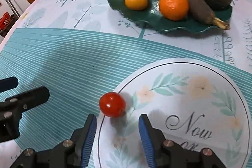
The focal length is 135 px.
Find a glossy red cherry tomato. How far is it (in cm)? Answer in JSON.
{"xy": [112, 104], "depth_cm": 13.2}
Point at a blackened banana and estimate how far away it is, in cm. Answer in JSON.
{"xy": [198, 1], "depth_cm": 14.6}
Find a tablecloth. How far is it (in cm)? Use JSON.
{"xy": [73, 67], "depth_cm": 19.0}
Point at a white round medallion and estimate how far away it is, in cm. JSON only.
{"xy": [194, 107], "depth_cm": 13.2}
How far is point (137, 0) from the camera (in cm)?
17.9
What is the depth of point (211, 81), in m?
0.14
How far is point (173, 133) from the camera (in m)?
0.13
